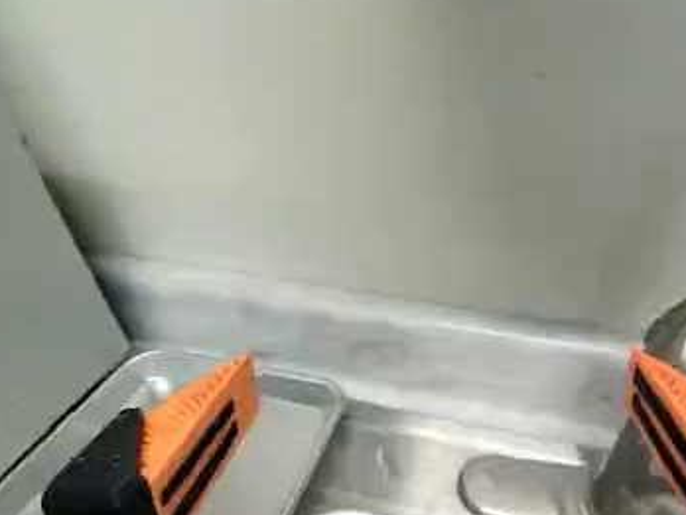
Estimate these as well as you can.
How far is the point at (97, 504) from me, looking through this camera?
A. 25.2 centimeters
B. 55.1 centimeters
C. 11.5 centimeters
C. 11.5 centimeters
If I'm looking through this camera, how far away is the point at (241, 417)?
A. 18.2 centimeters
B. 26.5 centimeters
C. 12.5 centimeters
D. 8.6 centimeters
A. 18.2 centimeters
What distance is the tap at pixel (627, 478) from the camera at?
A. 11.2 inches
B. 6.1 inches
A. 11.2 inches
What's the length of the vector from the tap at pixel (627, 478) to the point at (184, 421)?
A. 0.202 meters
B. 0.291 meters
B. 0.291 meters
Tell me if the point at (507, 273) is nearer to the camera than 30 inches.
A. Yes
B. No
A. Yes
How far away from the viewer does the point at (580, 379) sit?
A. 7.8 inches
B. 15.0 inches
B. 15.0 inches
